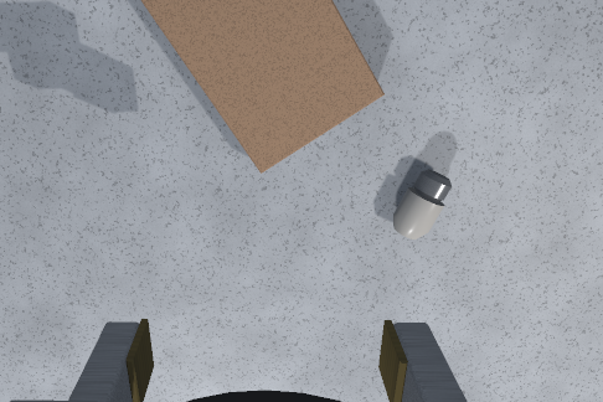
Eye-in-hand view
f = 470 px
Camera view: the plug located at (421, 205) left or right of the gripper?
Right.
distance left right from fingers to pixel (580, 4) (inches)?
Right: 6.3 inches.
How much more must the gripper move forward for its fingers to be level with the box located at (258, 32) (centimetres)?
Roughly 11.8 centimetres.
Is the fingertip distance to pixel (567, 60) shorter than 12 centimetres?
No.
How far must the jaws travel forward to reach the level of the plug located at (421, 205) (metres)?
Roughly 0.117 metres.
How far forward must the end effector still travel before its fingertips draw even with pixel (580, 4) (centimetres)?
Roughly 14.4 centimetres.
